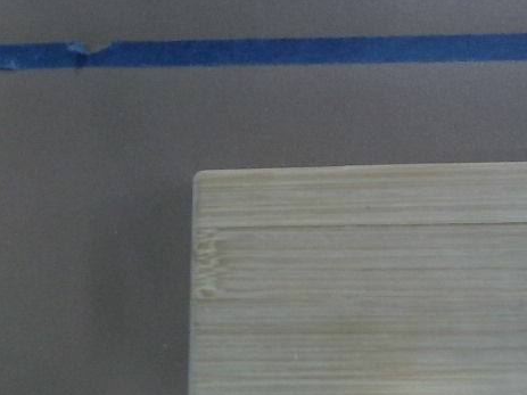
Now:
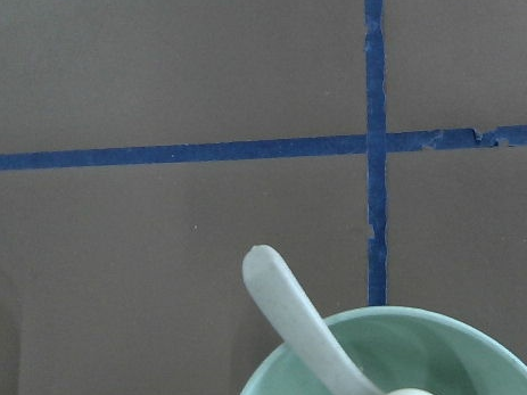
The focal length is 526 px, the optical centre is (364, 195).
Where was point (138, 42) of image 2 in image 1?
out of view
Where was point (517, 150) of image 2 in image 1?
out of view
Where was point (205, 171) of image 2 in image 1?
out of view
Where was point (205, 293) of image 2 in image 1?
out of view
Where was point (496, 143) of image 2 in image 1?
out of view
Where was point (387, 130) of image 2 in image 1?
out of view
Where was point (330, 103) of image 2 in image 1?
out of view
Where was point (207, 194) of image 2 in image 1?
out of view
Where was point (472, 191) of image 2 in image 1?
out of view
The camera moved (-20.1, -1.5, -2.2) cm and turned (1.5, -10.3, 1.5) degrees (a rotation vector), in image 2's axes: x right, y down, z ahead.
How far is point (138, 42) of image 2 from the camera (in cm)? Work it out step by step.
Match in image 1: out of view, so can't triangulate
Depth by eye ≈ 30.0 cm
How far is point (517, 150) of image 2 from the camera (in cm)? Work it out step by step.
Match in image 1: out of view, so can't triangulate
Depth by eye ≈ 24.8 cm
